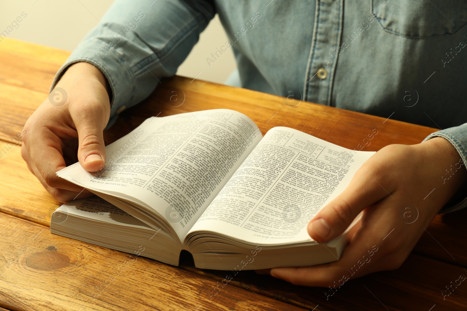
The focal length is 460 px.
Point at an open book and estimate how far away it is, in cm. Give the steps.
Pixel: (211, 193)
Opposite edges: (55, 212), (349, 181)
Span in pixels = √((349 − 55)² + (212 − 181)²) = 296 px
True span ≈ 25.0 cm
Depth = focal length × true span / span in pixels = 460 × 25.0 / 296 = 38.9 cm
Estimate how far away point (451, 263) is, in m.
0.375
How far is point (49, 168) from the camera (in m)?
0.408
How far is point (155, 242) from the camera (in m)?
0.374
